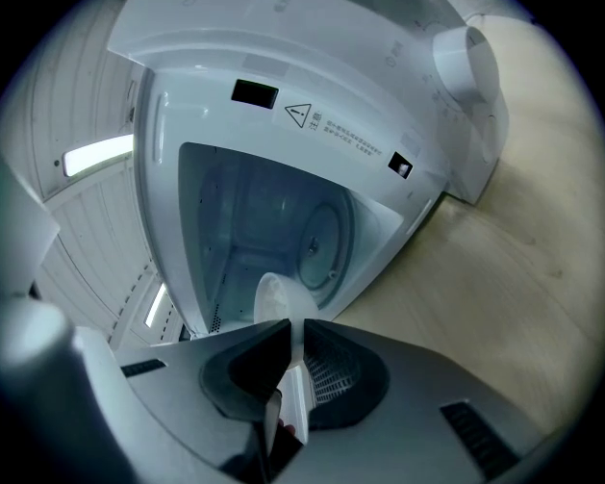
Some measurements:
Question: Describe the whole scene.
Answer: A wide-angle view shows a gripper with black-tipped jaws holding a white, cup-like object in front of an open white appliance that looks like a microwave. The appliance has a round turntable inside, a knob on its front and printed text with a warning symbol, and it sits on a light wood-look surface. The picture appears turned on its side, with white panels and bright lights to the left.

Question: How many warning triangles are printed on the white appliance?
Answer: There is one warning triangle printed on it.

Question: What's the distance between the warning-triangle label at x=299, y=114 and the spot at x=189, y=185?
Answer: approx. 84mm

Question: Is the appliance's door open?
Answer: Yes, the appliance is open and its inside can be seen.

